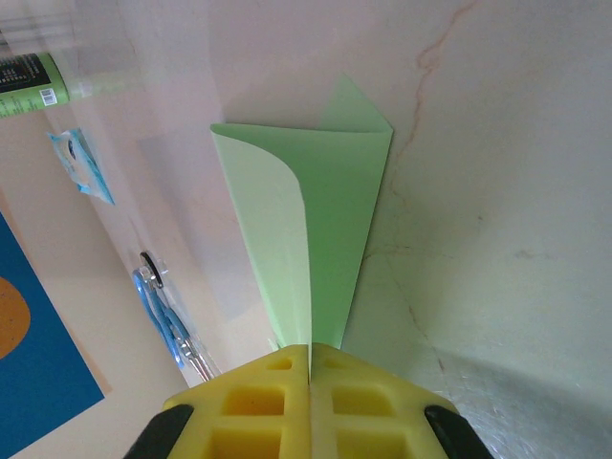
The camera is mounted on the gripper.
Prompt: what depth is the paper at (334, 209) at
Reply in plain English.
Response: Along the camera's viewing axis, the paper at (334, 209) is 9.6 centimetres out.

Prompt: depth from camera for the surface at (67, 360)
Reply in plain English.
Response: The camera depth at the surface at (67, 360) is 62.9 centimetres.

Prompt: How far from the paper at (334, 209) is the surface at (481, 329)? Reply in plain English.
Response: The segment joining the surface at (481, 329) and the paper at (334, 209) has a length of 4.4 centimetres.

Prompt: what's the real distance the surface at (110, 145) to the surface at (96, 45)
Reply in plain English.
Response: The surface at (110, 145) and the surface at (96, 45) are 10.9 centimetres apart.

Prompt: The surface at (525, 425) or the surface at (96, 45), farther from camera? Reply in plain English.
Response: Of the surface at (525, 425) and the surface at (96, 45), the more distant from the viewpoint is the surface at (96, 45).

